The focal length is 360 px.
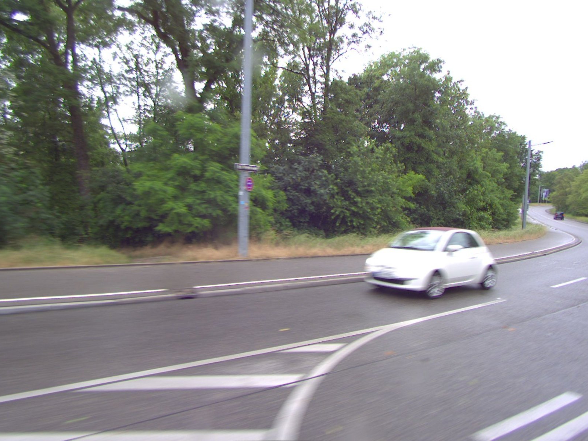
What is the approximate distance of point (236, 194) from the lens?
45.4ft

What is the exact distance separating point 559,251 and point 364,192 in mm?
11063

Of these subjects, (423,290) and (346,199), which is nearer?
(423,290)

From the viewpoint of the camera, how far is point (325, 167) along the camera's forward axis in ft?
73.6

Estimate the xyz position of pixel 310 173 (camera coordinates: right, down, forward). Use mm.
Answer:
(940, -2613, 20994)

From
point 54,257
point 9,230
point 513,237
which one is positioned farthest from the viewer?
point 513,237

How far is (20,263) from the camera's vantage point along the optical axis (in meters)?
8.60

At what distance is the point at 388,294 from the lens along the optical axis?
320 inches

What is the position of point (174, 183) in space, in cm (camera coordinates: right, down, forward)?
(-435, -130, 1297)

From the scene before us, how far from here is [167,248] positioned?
13.6m

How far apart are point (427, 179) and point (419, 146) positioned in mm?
2624

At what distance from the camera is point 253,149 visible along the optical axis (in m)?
15.7

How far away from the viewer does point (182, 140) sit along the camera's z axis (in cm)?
1512

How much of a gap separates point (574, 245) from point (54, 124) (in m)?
32.8

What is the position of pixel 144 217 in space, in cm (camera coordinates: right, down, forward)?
(-675, -12, 1614)

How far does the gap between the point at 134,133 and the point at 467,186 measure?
25274mm

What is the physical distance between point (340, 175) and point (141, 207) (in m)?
11.8

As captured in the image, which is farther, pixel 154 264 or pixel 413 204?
pixel 413 204

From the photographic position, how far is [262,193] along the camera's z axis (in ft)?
49.7

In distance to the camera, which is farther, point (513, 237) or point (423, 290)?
point (513, 237)

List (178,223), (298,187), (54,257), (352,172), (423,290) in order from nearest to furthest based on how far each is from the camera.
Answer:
(423,290) < (54,257) < (178,223) < (298,187) < (352,172)

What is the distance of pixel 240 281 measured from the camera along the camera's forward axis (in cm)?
816

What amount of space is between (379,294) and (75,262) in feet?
25.3
